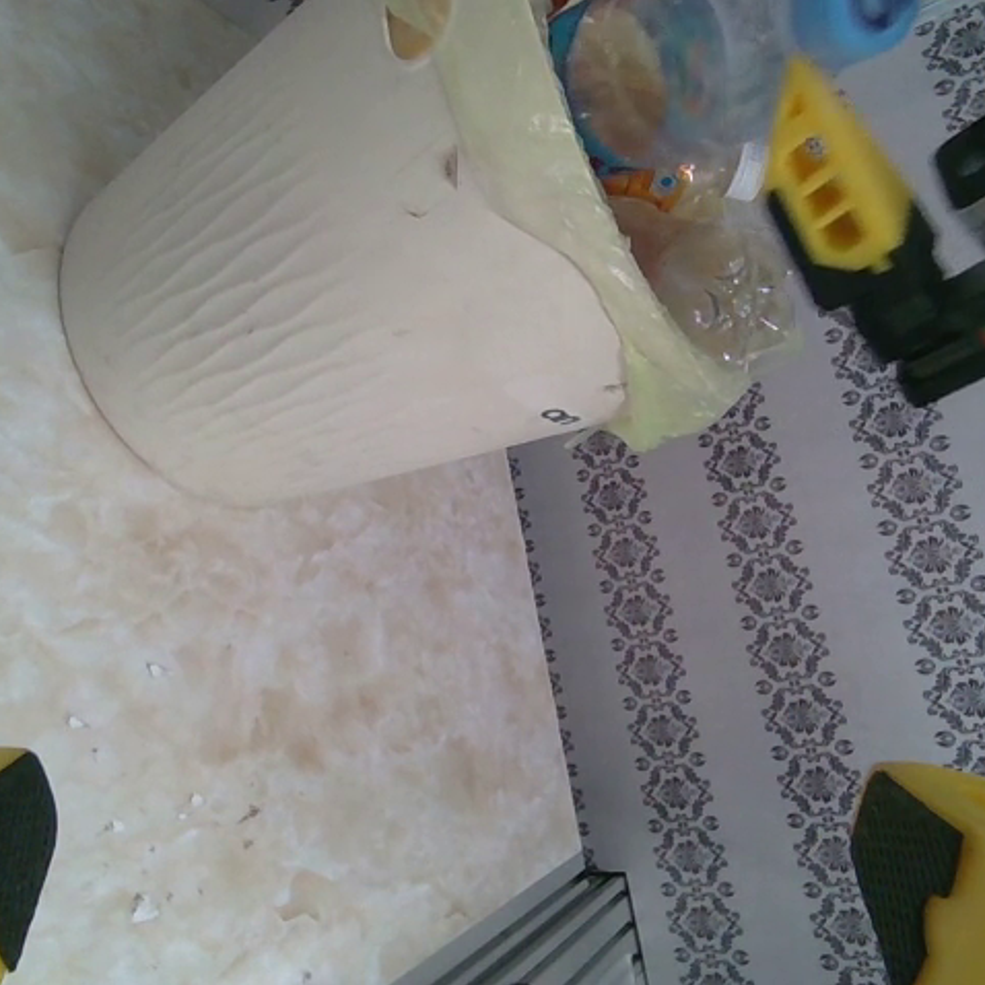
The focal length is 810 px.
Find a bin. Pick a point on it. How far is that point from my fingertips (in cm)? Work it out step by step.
Where the fingertips would meet: at (452, 795), depth ≈ 9.4 cm
Bin: at (361, 275), depth ≈ 31.8 cm
Ahead = object depth - fingertip depth = 31.8 - 9.4 = 22.4 cm
Right of the fingertips ≈ -3.4 cm
Down from the fingertips ≈ -12.2 cm
Distance = √(ahead² + right² + down²) = √(22.4² + (-3.4)² + (-12.2)²) = 25.7 cm
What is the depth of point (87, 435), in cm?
43.0
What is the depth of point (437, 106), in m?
0.28
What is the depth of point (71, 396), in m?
0.43
